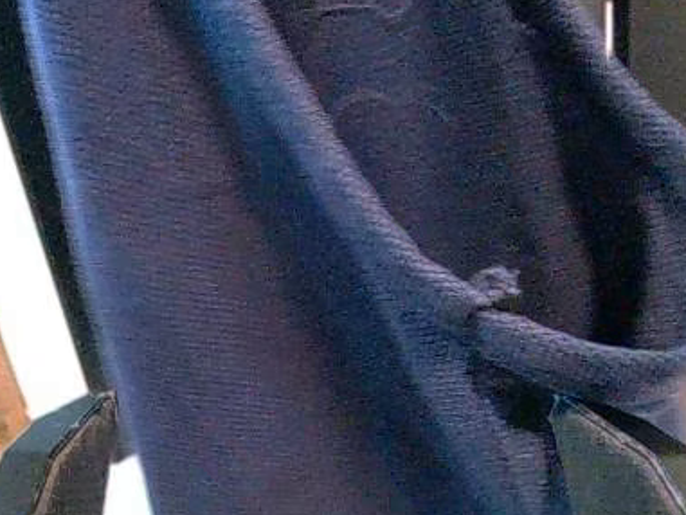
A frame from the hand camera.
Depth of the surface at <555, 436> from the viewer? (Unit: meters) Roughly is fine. 0.10m
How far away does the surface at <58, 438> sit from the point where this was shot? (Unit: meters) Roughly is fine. 0.09m
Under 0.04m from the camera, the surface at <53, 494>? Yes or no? No
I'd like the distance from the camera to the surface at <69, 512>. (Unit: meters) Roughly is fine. 0.08m
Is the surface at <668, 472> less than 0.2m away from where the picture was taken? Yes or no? Yes
